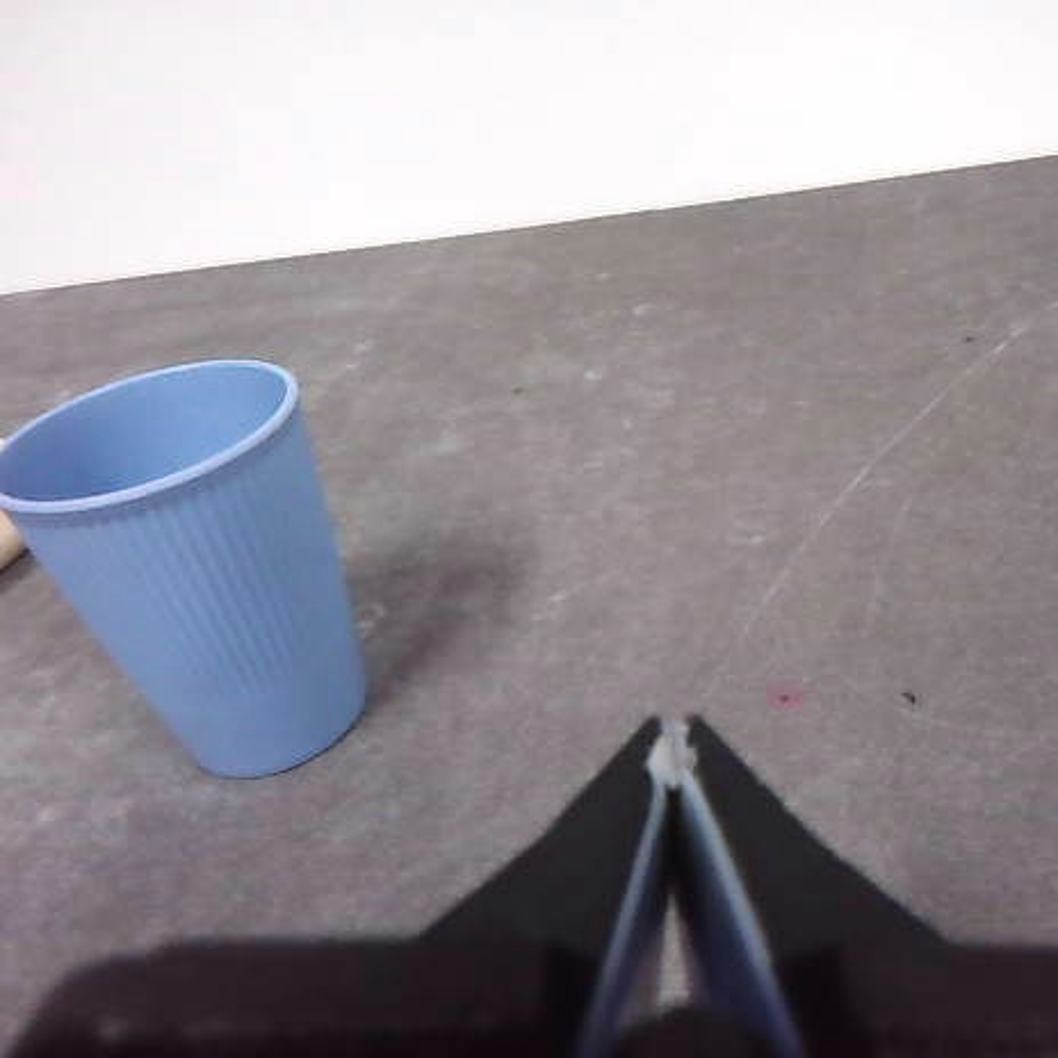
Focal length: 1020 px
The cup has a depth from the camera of 24.9cm.
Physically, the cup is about 12.0cm in length.
